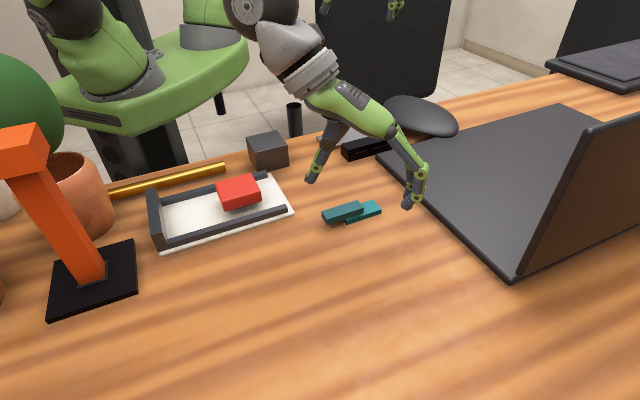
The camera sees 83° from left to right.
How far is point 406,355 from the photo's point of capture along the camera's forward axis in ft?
1.262

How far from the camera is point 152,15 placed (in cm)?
230.5

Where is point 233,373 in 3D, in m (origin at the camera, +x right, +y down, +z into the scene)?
(-0.089, 0.179, 0.375)

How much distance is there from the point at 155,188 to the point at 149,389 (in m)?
0.297

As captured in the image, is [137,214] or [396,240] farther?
[137,214]

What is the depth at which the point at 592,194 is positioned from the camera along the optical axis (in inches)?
15.09

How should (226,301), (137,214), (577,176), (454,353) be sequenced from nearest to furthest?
(577,176) < (454,353) < (226,301) < (137,214)

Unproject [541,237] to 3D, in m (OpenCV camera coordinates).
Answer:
(0.239, 0.041, 0.394)

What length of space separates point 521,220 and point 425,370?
27.1 cm

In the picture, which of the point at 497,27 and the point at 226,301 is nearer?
the point at 226,301

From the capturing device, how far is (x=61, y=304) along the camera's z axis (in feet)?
1.434

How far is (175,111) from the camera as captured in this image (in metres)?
0.851

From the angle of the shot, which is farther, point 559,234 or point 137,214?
point 137,214

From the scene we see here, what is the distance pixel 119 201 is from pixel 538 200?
661 millimetres

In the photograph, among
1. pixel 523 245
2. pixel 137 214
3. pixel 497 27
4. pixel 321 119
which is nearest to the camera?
pixel 523 245

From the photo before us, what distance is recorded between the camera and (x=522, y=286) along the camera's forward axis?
0.448 meters

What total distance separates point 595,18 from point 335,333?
103.63 inches

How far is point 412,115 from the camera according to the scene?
733mm

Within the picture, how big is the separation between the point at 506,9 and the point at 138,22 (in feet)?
9.770

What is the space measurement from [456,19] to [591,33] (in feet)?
4.327

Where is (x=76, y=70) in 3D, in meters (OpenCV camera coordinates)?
(-0.475, -0.253, 0.711)

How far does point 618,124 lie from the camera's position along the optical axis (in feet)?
1.058

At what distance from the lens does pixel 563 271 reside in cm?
46.4
